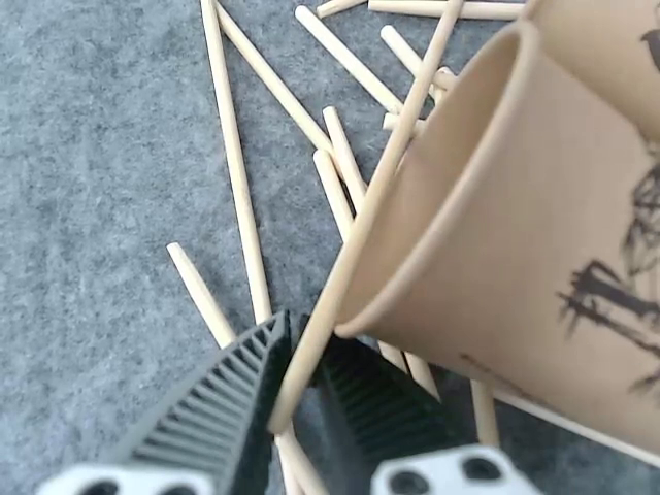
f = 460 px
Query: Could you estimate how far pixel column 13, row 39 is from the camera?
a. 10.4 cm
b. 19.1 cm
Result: b. 19.1 cm
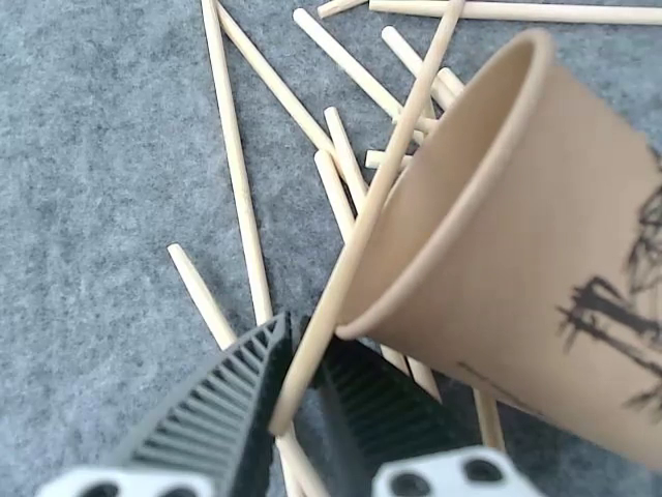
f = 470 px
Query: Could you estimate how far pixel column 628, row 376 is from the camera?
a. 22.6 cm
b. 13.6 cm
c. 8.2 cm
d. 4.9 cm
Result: c. 8.2 cm
